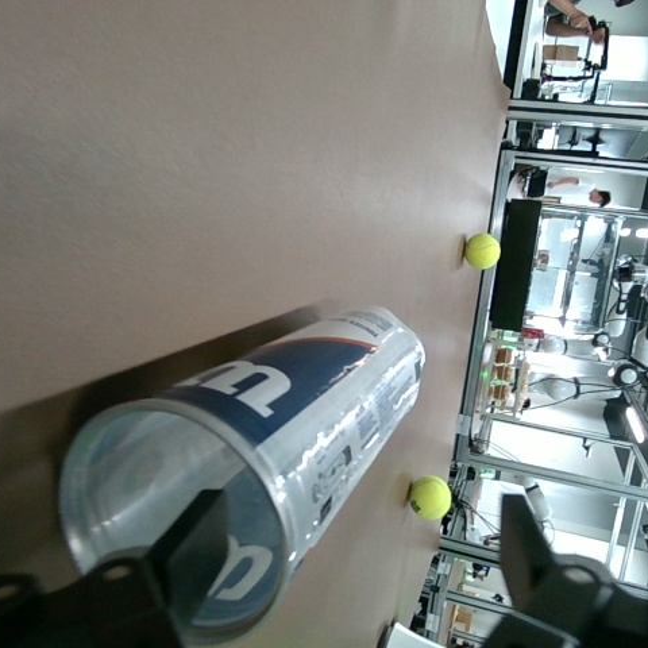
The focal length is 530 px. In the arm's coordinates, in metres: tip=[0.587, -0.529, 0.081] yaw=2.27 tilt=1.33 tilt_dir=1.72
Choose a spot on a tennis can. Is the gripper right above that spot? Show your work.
Tennis can: at (272, 432)
Spot straight below the gripper: (316, 515)
Gap right in the picture: about 0.005 m (as if seen from straight overhead; perspective puts the point's pixel left of the landing spot)
Gap up in the picture: about 0.030 m
Picture right, in the arm's axes = (cos(yaw), sin(yaw)) = (cos(2.27), sin(2.27)) = (-0.644, 0.765)
Picture up, in the arm's axes = (-sin(yaw), cos(yaw)) = (-0.765, -0.644)
Move = gap right * picture right + gap up * picture up = 0.005 * (-0.644, 0.765) + 0.030 * (-0.765, -0.644) = (-0.026, -0.015) m
New position = tip + move = (0.587, -0.529) + (-0.026, -0.015) = (0.561, -0.544) m
Length of the move = sqrt((-0.026)^2 + (-0.015)^2) = 0.030 m
Lined up (within 0.02 m)? 0.030 >= 0.02, so no
